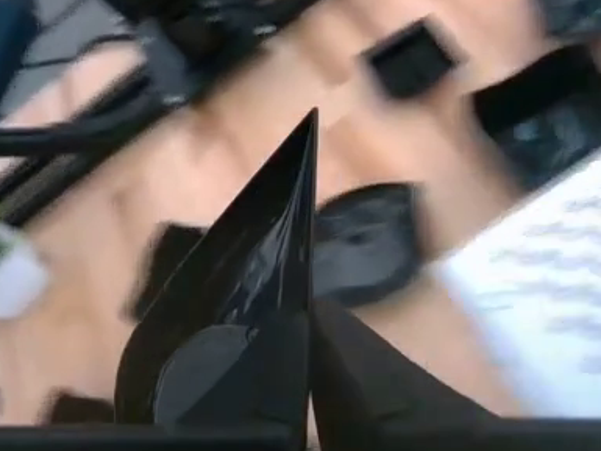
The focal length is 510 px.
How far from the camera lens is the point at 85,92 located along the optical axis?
1.844ft

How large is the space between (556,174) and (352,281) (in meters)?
0.14

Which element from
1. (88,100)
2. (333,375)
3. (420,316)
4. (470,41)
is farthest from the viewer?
(88,100)

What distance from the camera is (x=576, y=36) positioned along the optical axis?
1.167 feet

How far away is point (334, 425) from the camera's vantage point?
0.08 meters

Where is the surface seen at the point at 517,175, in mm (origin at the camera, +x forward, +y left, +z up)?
(332, -136, 31)

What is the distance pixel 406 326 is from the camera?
13.14 inches

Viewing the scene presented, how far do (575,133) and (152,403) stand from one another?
12.44 inches

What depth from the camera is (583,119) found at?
1.095 feet

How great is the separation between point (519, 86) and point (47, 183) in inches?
17.24

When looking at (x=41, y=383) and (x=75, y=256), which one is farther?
(x=75, y=256)

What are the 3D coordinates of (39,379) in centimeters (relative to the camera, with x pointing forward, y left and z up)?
(42.6, 23.0, -13.6)

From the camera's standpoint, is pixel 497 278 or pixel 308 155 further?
pixel 497 278

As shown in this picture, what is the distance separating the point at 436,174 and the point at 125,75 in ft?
1.12

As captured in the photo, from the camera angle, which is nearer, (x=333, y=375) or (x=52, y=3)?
(x=333, y=375)

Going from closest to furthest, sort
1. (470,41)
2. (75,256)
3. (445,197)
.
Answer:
(445,197) → (470,41) → (75,256)

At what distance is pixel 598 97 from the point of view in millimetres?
330

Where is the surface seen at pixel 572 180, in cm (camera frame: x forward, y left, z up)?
(20.0, -10.2, 1.7)

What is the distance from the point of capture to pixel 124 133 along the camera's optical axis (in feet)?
1.62

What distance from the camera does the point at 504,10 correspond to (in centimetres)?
40.6

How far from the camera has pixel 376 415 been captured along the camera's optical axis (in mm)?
62

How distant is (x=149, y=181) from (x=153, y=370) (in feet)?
1.25

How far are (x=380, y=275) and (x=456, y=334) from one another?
59 millimetres
